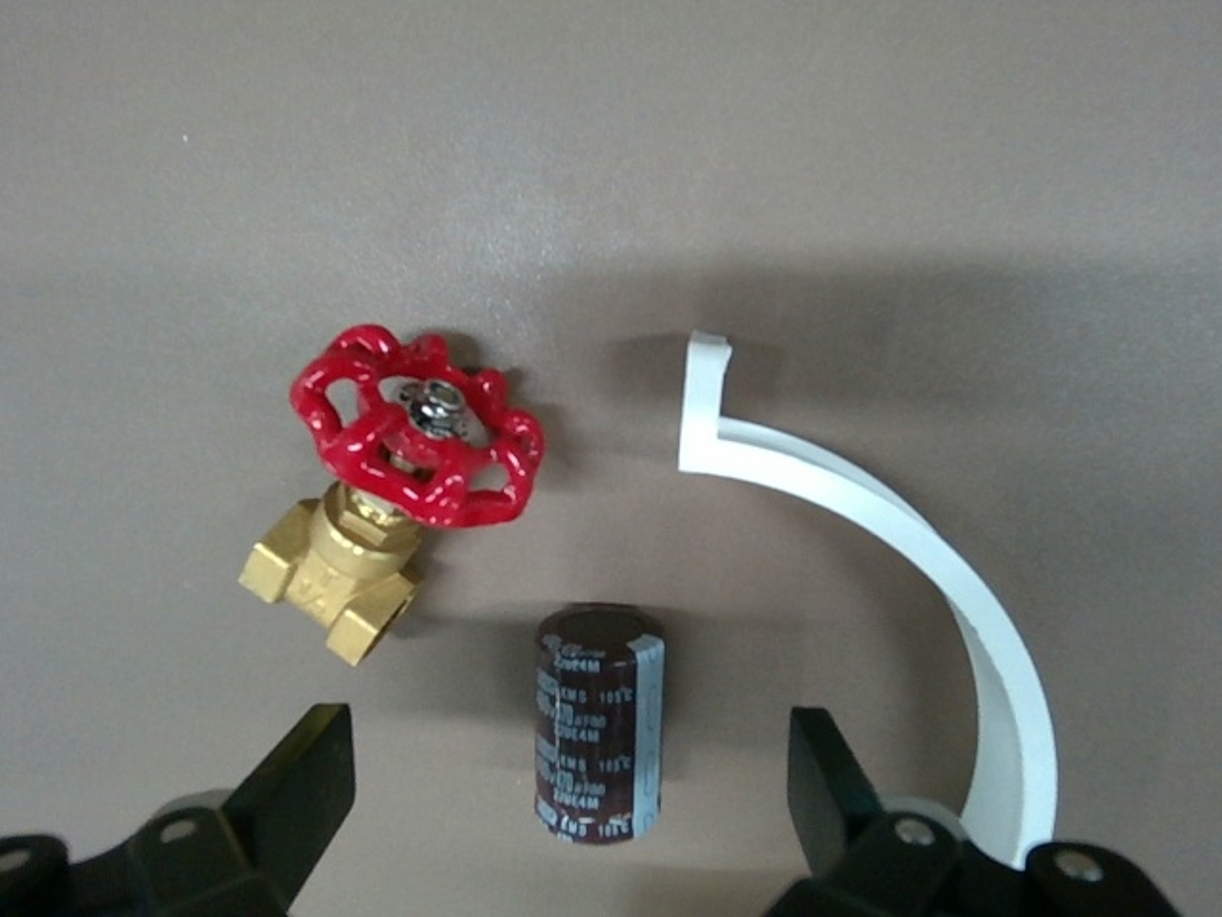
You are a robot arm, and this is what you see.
How broad is the red handwheel? I need it in cm. Answer: 5
For a 1.4 centimetres opening, is the dark electrolytic capacitor narrow enough? True or false? Answer: False
What is the true length of the dark electrolytic capacitor, not its size in pixels? I need it in cm. Answer: 5
For the log: distance between the white curved clamp at 1012,797 and the dark electrolytic capacitor at 600,650? I need it in cm. Answer: 10
